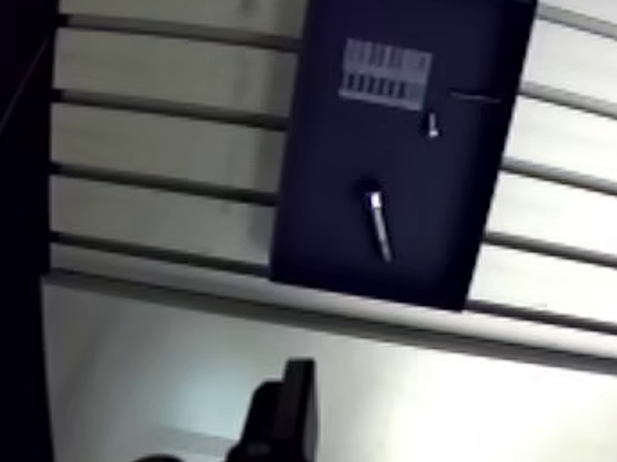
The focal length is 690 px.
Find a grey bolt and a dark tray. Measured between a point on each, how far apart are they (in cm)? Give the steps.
Grey bolt: at (379, 219), depth ≈ 42.1 cm
Dark tray: at (325, 183), depth ≈ 42.3 cm
Difference across the image ≈ 4.0 cm
Depth difference = 42.3 - 42.1 = 0.2 cm
Total distance = √(difference across the image² + depth difference²) = √(4.0² + 0.2²) = 4.0 cm
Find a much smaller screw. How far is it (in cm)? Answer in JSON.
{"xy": [433, 124], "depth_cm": 40.1}
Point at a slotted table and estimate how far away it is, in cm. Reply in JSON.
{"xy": [147, 149], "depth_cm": 41.9}
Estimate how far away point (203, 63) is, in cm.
39.6
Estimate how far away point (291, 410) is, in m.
0.139
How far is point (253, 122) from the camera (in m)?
0.418
